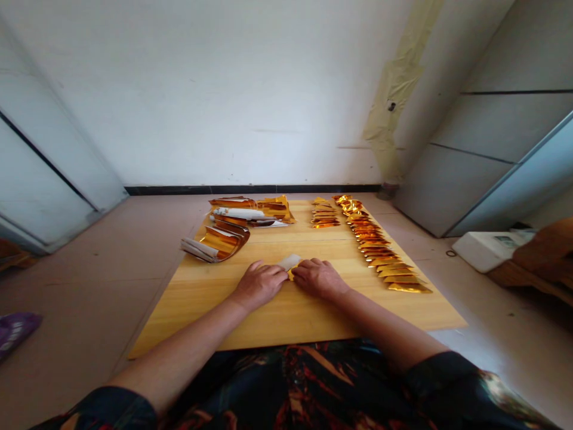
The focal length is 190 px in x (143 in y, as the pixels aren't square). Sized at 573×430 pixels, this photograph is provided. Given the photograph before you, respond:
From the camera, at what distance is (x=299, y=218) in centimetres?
65.6

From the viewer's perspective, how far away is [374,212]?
1608 millimetres

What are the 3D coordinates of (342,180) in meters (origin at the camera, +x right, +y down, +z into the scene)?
(0.547, -0.451, 1.790)

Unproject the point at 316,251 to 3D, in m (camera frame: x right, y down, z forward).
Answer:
(0.084, 0.134, 0.518)

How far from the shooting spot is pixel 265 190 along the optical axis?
184.7 cm

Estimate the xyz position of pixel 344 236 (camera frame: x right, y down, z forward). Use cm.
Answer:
(17.9, 8.9, 57.2)

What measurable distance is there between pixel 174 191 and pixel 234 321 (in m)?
1.905

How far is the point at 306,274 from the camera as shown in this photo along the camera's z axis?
0.390m

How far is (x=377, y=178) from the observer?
180.9 cm

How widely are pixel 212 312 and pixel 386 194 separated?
6.694 feet

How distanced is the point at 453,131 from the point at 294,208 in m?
1.277

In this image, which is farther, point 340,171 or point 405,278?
point 340,171

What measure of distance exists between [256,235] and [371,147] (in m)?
1.576

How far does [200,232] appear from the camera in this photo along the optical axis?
0.589 metres

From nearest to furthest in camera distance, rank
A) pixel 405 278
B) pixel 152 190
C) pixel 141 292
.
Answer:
1. pixel 405 278
2. pixel 141 292
3. pixel 152 190

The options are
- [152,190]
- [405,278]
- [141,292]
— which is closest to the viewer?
[405,278]

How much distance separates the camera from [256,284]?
1.205 feet

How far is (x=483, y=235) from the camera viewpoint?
1.081 metres

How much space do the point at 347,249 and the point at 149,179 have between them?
1925 mm

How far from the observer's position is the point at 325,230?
0.601m

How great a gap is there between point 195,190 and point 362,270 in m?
1.821

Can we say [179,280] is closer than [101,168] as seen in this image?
Yes

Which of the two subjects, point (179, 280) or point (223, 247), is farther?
point (223, 247)
